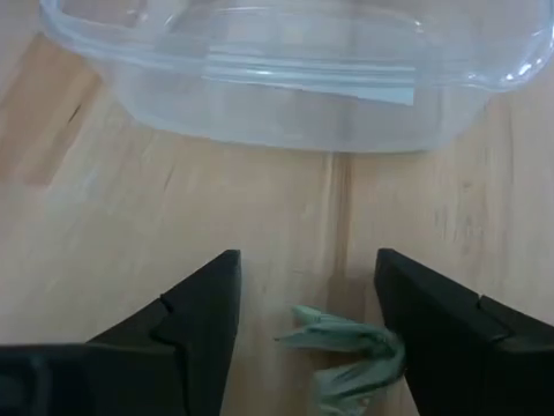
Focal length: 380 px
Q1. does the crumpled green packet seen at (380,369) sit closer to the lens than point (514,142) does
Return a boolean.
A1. true

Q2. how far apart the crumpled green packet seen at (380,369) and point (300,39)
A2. 130 mm

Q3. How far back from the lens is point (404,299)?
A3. 87 mm

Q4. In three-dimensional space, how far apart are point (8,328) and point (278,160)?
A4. 96 mm

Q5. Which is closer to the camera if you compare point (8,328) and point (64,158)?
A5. point (8,328)

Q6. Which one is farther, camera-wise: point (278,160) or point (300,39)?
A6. point (300,39)

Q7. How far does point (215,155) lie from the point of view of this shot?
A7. 133 mm

